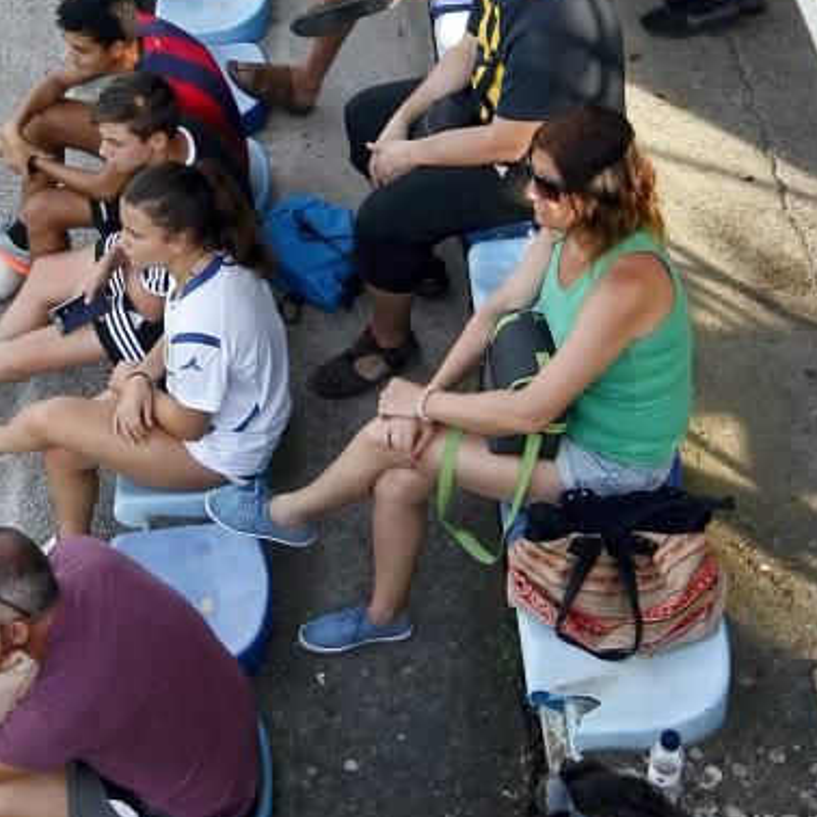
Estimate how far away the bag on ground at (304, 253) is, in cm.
514.5
